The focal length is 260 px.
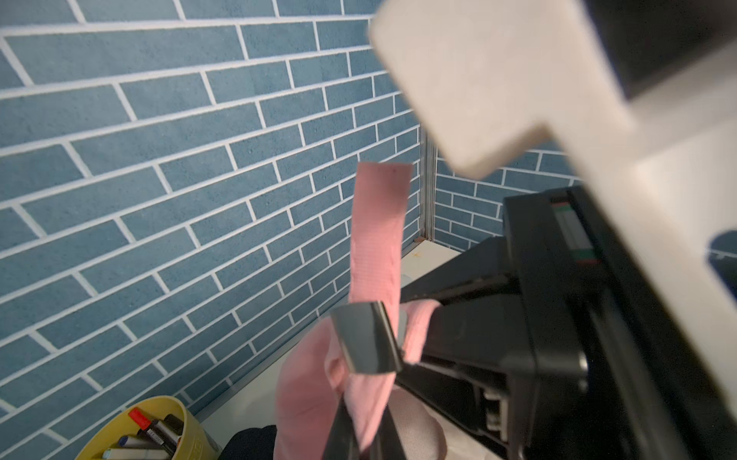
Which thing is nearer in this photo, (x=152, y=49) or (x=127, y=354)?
(x=152, y=49)

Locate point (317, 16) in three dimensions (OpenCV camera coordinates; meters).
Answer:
(-0.067, -0.341, 0.407)

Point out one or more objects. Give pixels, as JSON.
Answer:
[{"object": "metal buckle", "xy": [365, 343]}]

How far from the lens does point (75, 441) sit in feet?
1.187

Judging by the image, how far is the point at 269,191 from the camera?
0.443 metres

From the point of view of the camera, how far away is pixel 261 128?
403 mm

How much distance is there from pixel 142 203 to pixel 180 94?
0.138m

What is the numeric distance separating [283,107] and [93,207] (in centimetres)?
27.6

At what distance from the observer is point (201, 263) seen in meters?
0.401

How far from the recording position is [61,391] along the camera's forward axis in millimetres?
335

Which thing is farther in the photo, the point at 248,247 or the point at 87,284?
the point at 248,247

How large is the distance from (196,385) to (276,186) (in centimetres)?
36.2

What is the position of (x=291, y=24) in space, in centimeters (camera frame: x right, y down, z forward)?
(-10.3, -31.1, 38.6)

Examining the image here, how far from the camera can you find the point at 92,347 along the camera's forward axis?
0.343 meters

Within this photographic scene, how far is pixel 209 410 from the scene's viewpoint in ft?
1.526

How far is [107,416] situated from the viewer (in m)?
0.381

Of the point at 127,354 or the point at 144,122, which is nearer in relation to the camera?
the point at 144,122

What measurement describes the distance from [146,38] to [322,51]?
24.1 cm
